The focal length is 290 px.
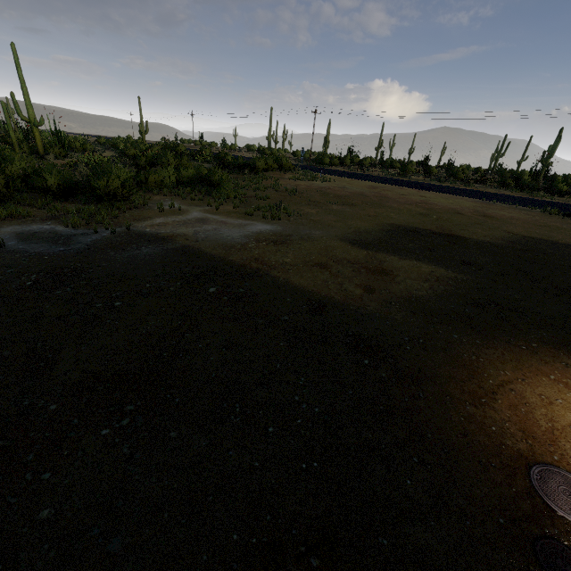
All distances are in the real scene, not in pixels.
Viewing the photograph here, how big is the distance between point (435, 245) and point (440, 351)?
7939mm

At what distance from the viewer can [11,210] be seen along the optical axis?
11.6 m

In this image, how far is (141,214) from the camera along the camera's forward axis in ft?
44.2

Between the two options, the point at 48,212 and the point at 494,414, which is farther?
the point at 48,212

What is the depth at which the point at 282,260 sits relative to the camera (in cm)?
913

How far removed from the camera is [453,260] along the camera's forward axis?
10.3m

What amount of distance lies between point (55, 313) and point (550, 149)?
68754 millimetres

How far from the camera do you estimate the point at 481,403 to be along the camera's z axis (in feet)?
13.8

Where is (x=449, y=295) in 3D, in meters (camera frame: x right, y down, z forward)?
(4.36, 0.27, 7.61)

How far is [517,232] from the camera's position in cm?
1481

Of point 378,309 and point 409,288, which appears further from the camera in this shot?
point 409,288

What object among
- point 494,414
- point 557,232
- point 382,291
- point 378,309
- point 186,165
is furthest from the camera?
point 186,165

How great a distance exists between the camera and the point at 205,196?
61.1ft

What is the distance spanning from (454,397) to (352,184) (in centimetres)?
2658

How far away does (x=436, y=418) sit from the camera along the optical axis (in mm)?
3908

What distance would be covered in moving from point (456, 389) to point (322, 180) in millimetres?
25556

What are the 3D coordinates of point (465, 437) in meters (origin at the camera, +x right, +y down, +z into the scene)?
(2.31, 1.95, 3.66)

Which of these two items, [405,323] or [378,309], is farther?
[378,309]

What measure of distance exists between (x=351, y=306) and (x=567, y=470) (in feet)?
13.8

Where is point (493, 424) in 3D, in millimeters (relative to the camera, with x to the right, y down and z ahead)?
(2830, 1885, 3879)

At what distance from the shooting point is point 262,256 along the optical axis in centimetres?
935

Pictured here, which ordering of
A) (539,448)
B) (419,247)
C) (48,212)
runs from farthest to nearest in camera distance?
(48,212), (419,247), (539,448)

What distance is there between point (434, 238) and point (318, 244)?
19.0ft
